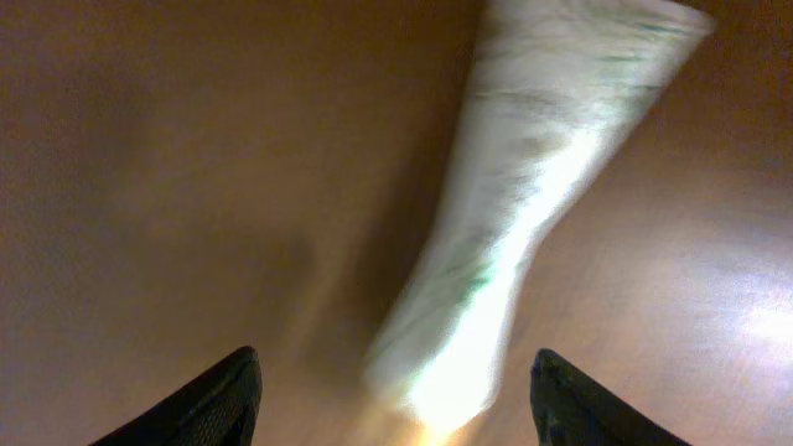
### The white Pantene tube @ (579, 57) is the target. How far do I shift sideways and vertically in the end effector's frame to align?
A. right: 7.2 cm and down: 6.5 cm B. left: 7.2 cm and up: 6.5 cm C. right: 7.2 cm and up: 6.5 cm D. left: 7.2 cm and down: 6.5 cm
C

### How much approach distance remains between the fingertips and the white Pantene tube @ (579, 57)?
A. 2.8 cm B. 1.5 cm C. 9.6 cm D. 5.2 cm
C

